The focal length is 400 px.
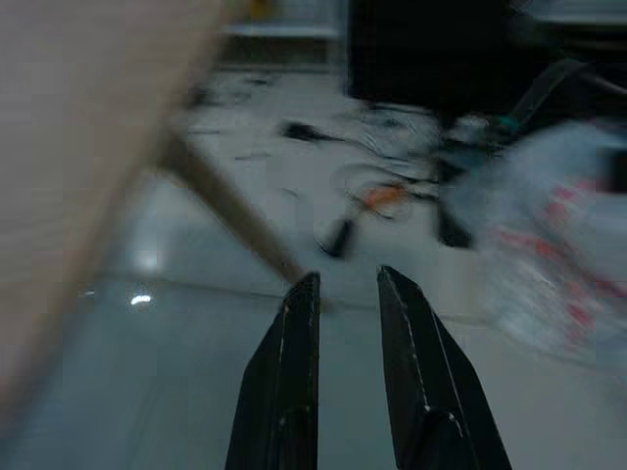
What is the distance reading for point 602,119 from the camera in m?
0.909

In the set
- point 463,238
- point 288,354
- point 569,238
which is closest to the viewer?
point 288,354

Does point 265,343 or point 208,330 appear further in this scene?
point 208,330

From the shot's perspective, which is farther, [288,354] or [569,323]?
[569,323]

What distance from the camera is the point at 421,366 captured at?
71 millimetres

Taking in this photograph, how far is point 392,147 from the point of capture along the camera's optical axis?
43.37 inches

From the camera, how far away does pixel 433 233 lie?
943 mm

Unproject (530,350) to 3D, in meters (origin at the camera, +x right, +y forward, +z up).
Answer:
(0.419, 0.779, -0.228)

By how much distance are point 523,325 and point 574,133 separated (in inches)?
16.35

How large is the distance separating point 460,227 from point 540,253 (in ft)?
0.572

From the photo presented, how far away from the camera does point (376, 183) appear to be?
3.396 ft

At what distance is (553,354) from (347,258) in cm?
45.5

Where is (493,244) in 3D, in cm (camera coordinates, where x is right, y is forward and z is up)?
(38.7, 87.4, -2.3)

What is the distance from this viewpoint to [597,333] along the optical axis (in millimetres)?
751

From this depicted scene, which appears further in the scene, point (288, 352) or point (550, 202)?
point (550, 202)

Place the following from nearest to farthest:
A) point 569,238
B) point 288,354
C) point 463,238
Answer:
point 288,354, point 569,238, point 463,238

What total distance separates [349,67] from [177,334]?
0.844 m

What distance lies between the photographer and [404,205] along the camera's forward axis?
39.18 inches

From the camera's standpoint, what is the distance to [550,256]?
0.822 m

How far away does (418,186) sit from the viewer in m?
1.017

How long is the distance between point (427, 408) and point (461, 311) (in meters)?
0.835

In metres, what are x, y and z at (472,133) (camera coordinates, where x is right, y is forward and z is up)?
(0.403, 1.029, 0.259)

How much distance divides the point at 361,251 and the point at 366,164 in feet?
0.890
